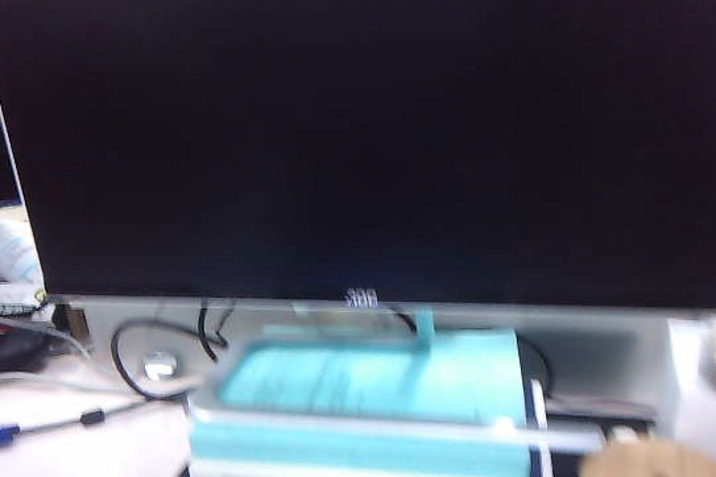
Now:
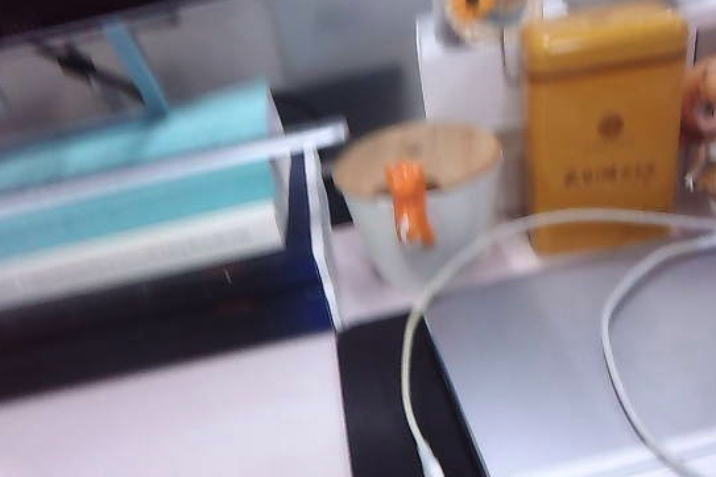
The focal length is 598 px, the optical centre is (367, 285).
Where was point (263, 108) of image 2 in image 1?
[518, 375]
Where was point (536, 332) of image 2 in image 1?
out of view
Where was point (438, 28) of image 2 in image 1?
[703, 363]
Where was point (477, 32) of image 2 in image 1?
out of view
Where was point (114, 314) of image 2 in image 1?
out of view
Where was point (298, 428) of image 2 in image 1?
out of view
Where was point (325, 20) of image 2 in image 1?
hidden
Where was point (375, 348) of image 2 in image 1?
out of view
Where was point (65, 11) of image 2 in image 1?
[398, 287]
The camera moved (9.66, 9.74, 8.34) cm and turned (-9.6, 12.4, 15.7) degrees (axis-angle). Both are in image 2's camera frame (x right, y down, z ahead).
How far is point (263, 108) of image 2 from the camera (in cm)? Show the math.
In image 1: (518, 375)
Lens distortion: small
Corrected for the turn = (518, 375) rotated by (9.6, -12.4, -15.7) degrees = (391, 249)
Disparity in y = 249 - 108 = 141 px
Pixels from centre = 249 - 285 = -36 px
Depth = (focal length * move down - pixels from centre * move ahead) / disparity = (598 * 9.74 - (-36) * 8.34) / 141 = (5824.52 - (-300.24)) / 141 = 6124.76 / 141 = 43.4 cm
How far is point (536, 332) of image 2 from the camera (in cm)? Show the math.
In image 1: out of view, so can't triangulate
Depth ~ 30.0 cm
